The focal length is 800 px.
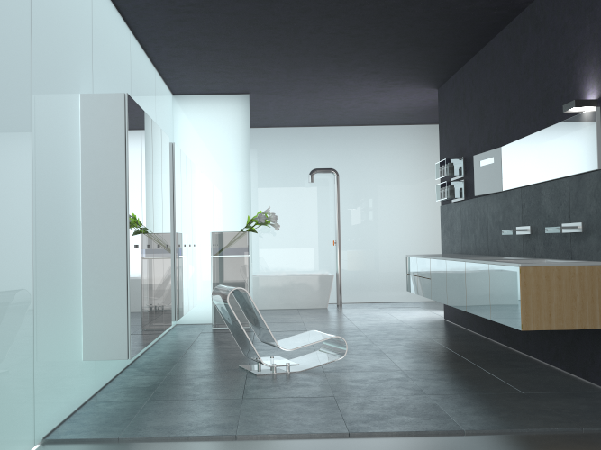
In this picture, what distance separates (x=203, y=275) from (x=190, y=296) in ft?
5.07

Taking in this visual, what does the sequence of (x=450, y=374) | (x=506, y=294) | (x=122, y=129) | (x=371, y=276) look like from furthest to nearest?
(x=371, y=276) > (x=450, y=374) > (x=506, y=294) > (x=122, y=129)

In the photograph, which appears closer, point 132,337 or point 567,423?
point 567,423

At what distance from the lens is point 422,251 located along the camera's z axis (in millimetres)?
17032

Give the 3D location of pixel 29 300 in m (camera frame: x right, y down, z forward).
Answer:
(-1.75, 0.49, 5.12)

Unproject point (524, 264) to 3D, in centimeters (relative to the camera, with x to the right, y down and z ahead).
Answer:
(187, 33, 673)

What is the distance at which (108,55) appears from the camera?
7.82 m

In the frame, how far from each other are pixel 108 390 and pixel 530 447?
3.80m

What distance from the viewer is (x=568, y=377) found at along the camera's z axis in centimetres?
749

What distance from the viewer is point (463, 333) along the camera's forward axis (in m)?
11.1

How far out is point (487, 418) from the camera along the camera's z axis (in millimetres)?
5814

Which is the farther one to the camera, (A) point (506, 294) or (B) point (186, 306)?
(B) point (186, 306)

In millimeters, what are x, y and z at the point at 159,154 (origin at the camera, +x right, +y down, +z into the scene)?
(-1506, -752, 8443)

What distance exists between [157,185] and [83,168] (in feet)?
5.66

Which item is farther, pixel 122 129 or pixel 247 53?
pixel 247 53

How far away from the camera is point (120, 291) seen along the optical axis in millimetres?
6561

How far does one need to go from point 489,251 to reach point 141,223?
4.93 meters

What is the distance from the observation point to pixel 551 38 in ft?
26.0

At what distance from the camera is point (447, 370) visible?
26.2 feet

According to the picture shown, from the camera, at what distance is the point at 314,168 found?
55.7ft

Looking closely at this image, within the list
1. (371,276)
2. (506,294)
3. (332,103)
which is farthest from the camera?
(371,276)

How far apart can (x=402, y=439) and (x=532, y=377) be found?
8.70 ft

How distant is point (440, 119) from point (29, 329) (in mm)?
9288
